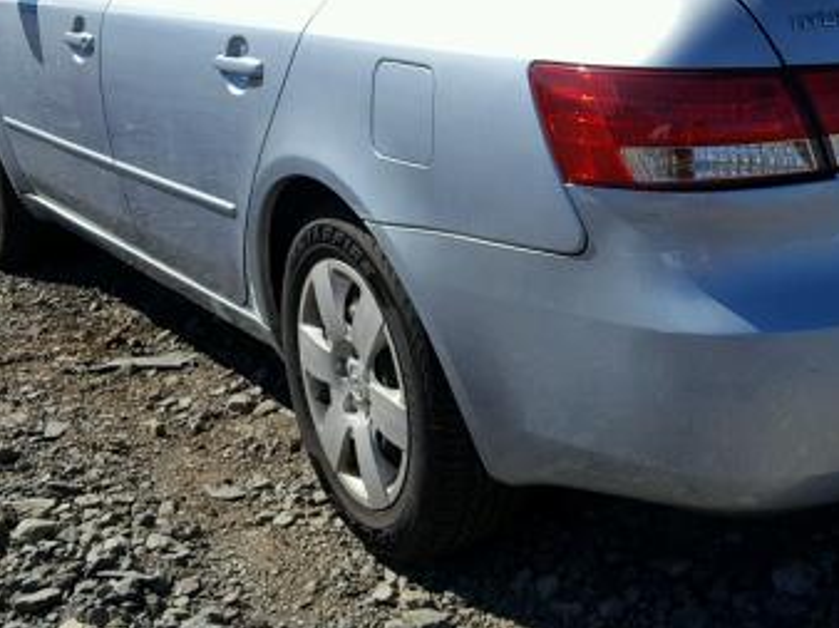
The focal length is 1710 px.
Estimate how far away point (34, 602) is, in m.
3.250
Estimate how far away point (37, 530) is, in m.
3.525
